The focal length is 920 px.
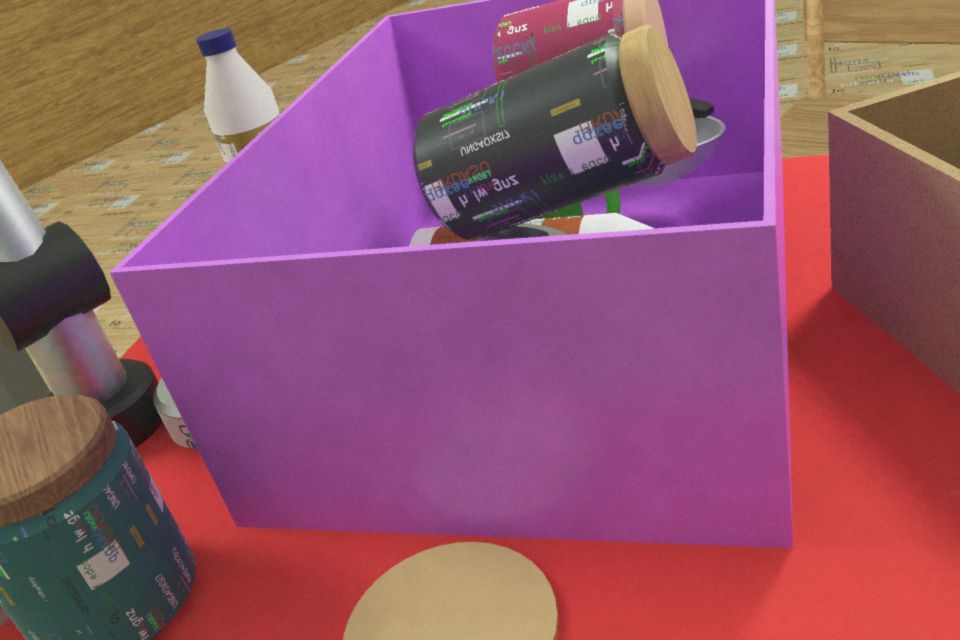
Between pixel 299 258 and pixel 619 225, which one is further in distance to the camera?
pixel 619 225

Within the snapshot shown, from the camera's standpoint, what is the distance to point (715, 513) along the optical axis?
16.73 inches

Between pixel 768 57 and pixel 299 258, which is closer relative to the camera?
pixel 299 258

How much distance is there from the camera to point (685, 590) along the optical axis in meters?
0.42

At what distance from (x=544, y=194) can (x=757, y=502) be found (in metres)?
0.19

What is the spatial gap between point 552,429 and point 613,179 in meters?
0.14

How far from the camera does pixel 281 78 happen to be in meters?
4.35

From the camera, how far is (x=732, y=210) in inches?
27.48

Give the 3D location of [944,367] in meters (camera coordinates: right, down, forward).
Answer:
(0.249, 0.025, 0.492)

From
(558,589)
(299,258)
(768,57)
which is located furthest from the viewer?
(768,57)

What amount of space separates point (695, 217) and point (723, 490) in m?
0.33

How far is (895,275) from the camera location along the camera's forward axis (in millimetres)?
512

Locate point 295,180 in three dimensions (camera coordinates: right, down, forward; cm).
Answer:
(-11.9, -9.0, 59.3)

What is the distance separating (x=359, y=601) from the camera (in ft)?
1.48

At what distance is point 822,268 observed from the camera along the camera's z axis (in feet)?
2.01

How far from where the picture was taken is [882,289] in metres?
0.53

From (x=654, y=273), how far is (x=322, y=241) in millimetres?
318

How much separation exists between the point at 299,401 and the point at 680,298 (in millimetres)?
196

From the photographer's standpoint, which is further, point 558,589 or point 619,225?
point 619,225

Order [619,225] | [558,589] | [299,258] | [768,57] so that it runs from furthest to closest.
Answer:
[619,225] → [768,57] → [558,589] → [299,258]

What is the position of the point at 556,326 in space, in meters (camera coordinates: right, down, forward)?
(0.032, 0.003, 0.387)

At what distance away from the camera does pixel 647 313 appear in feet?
1.22

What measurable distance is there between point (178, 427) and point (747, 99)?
18.95 inches
